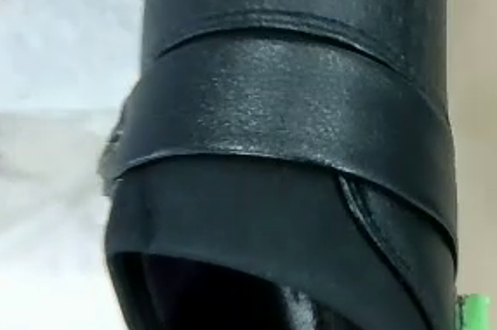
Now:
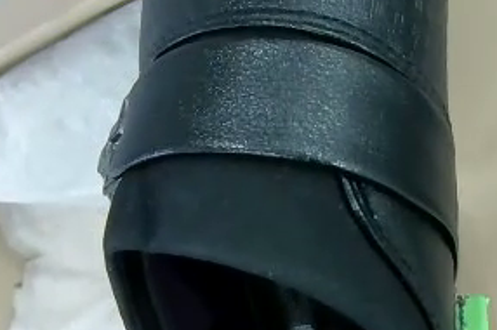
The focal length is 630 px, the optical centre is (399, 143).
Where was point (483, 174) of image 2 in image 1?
hidden
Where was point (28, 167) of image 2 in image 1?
out of view
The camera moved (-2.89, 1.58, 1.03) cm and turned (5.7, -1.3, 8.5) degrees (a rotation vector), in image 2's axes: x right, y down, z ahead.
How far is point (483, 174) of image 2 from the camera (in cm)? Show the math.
In image 1: hidden, so can't triangulate
Estimated depth: about 43.2 cm
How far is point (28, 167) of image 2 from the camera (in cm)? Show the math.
In image 1: out of view, so can't triangulate
Estimated depth: about 34.3 cm
